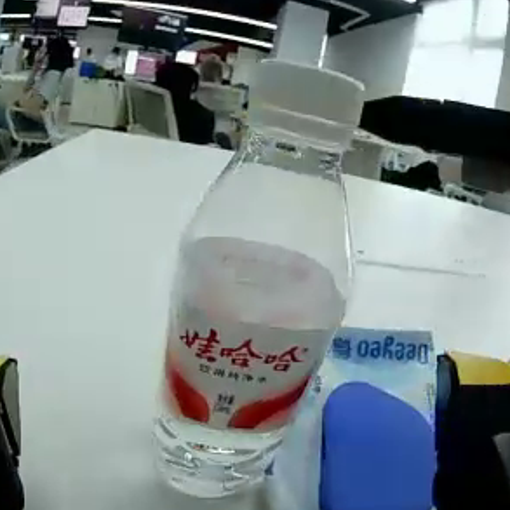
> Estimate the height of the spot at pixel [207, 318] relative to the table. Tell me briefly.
It's 4.3 inches up.
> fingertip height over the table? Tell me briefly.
The tips are 3.2 inches up.
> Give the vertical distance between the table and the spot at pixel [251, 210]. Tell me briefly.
It's 5.4 inches up.
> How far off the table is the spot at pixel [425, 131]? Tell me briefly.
It's 6.7 inches up.
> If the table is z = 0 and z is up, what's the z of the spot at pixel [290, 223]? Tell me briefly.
It's 5.4 inches up.
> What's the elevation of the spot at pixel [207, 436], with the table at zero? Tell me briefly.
It's 2.2 inches up.
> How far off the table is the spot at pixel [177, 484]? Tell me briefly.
It's 0.0 inches up.
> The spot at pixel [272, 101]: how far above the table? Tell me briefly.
Its height is 6.6 inches.
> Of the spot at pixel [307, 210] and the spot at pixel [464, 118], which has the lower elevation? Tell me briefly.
It's the spot at pixel [307, 210].
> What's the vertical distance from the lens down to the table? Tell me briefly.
It's 6.6 inches up.
